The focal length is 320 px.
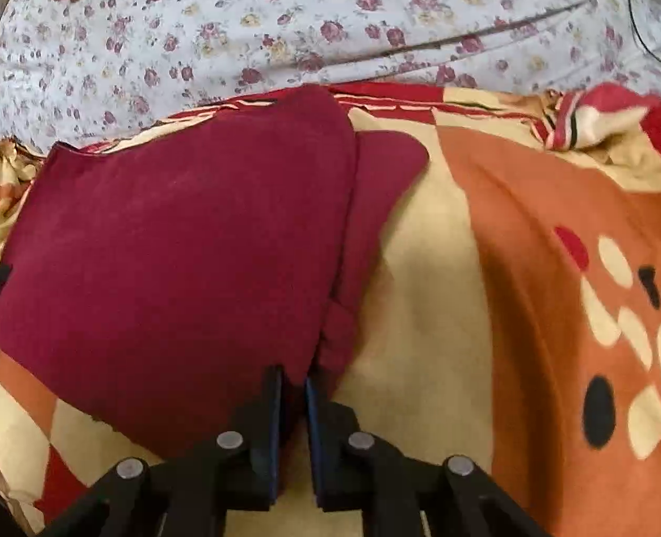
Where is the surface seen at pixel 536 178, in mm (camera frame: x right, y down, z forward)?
(148, -66, 189)

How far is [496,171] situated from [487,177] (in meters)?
0.01

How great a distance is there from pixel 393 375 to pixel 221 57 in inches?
15.42

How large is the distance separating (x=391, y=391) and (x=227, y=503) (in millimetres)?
83

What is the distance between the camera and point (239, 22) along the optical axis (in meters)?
0.30

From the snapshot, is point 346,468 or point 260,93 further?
point 260,93

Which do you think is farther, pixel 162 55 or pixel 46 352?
pixel 162 55

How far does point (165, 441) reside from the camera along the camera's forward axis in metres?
0.11

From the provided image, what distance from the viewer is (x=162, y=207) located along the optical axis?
0.544ft

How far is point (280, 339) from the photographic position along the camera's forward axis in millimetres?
123

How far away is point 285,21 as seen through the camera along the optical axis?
28.7cm

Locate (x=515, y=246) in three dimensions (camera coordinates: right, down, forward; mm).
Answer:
(98, -13, 150)

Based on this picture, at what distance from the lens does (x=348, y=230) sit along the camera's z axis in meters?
0.15

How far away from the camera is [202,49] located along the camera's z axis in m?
0.32

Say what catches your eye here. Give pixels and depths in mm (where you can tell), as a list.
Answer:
- floral sheet (302, 14)
- patterned blanket (538, 262): 142 mm

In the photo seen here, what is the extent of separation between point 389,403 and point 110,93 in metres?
0.55

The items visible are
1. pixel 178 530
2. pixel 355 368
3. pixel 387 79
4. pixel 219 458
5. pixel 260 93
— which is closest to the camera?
pixel 178 530

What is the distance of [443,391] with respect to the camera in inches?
4.70
